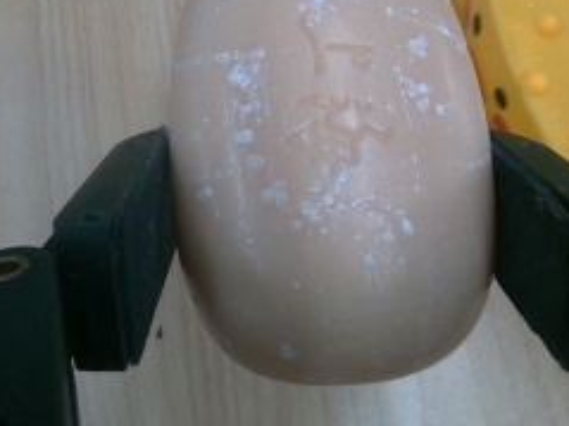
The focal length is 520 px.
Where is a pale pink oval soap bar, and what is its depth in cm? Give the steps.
Location: (329, 134)
Edges: (174, 164), (485, 137)
Size in the image = √((485 - 174)² + (164 - 137)²) = 312 px
Physical size ≈ 4.9 cm
Distance from the camera = focal length · physical size / size in the image = 520 · 4.9 / 312 = 8.2 cm
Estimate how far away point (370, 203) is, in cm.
7.4
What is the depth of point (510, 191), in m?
0.08
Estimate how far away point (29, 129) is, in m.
0.17
